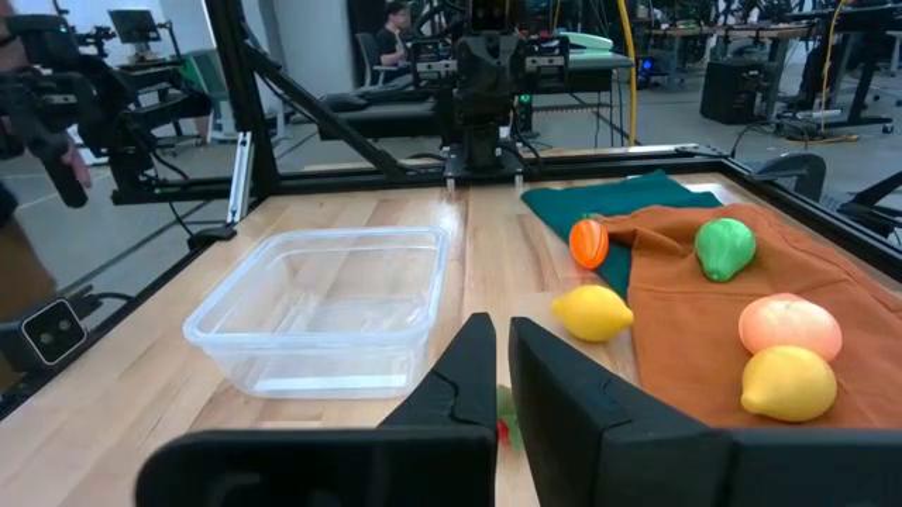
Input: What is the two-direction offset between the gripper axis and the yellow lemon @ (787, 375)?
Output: Right: 18.7 centimeters; down: 10.2 centimeters.
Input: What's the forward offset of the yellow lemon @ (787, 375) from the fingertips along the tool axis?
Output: 12.9 centimeters.
